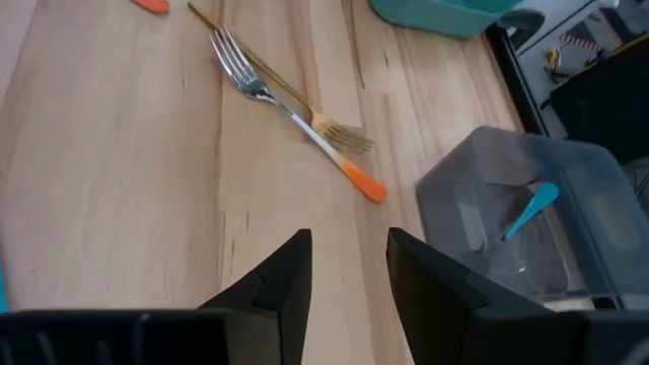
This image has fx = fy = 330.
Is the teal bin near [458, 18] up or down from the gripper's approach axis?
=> Up.
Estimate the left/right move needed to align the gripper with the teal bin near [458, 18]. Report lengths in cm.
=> Right: 16.2 cm.
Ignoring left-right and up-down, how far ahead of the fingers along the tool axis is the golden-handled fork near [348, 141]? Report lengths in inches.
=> 8.2 in.
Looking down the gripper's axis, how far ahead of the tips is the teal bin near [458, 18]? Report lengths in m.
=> 0.369 m.
